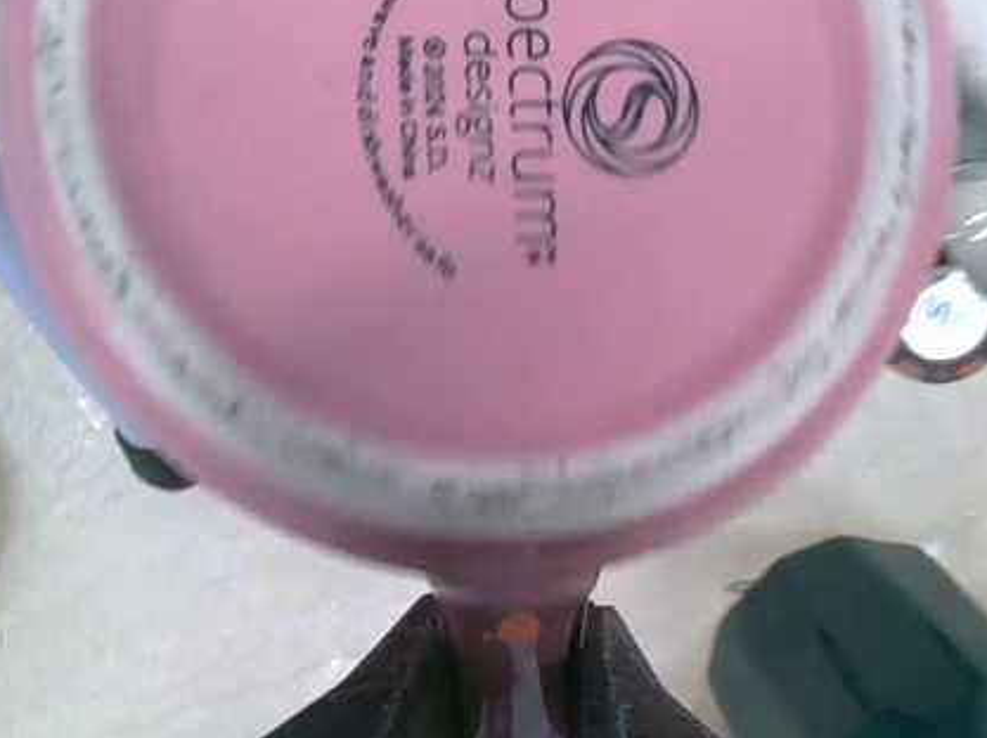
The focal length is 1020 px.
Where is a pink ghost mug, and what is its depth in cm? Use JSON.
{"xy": [479, 145], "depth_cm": 8.6}
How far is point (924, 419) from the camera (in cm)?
29.0
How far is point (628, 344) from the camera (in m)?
0.088
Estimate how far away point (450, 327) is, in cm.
8.6
